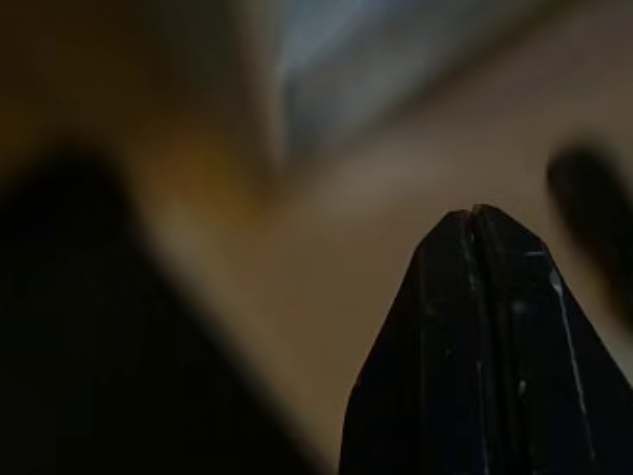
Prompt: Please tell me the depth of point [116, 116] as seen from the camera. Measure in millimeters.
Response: About 875 mm.

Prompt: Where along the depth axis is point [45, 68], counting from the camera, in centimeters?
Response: 88.7 cm, roughly.

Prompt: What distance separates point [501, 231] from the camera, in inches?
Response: 3.6 in.

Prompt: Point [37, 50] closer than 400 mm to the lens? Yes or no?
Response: No

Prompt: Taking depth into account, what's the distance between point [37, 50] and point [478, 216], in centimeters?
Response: About 88.0 cm apart.

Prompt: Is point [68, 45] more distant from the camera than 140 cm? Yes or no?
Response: No

